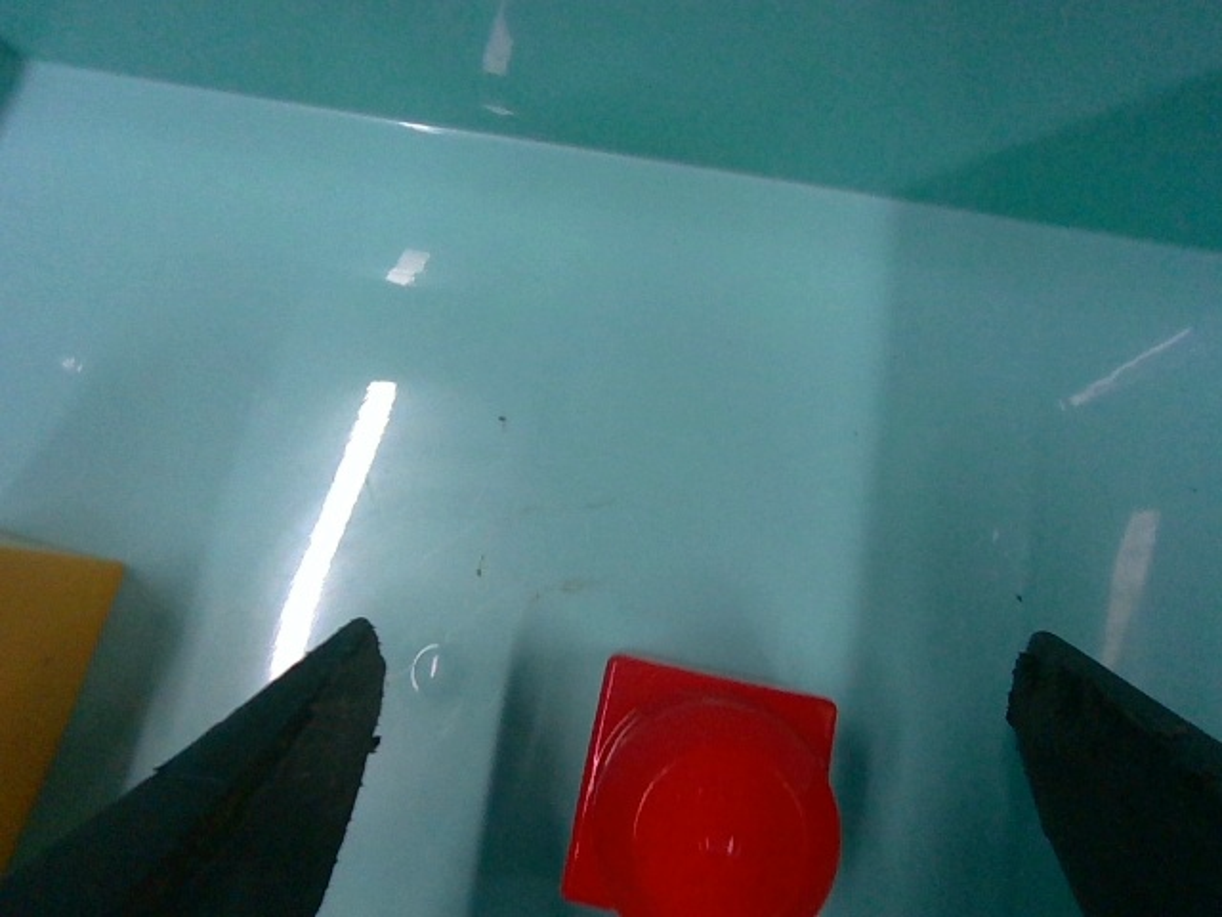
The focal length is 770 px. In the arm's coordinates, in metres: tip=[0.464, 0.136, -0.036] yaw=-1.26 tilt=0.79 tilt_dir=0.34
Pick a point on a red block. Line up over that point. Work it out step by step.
Red block: at (705, 812)
Spot straight below the gripper: (688, 650)
Gap right in the image ≈ 0.001 m
Gap up in the image ≈ -0.017 m
Image right, in the arm's axes = (cos(yaw), sin(yaw)) = (cos(-1.26), sin(-1.26)) = (0.306, -0.952)
Image up, in the arm's axes = (-sin(yaw), cos(yaw)) = (0.952, 0.306)
Move = gap right · image right + gap up · image up = 0.001 · (0.306, -0.952) + (-0.017) · (0.952, 0.306) = (-0.016, -0.006) m
New position = tip + move = (0.464, 0.136) + (-0.016, -0.006) = (0.448, 0.130) m
Length of the move = √((-0.016)² + (-0.006)²) = 0.017 m
Already lined up (within 0.02 m)? 0.017 < 0.02, so yes
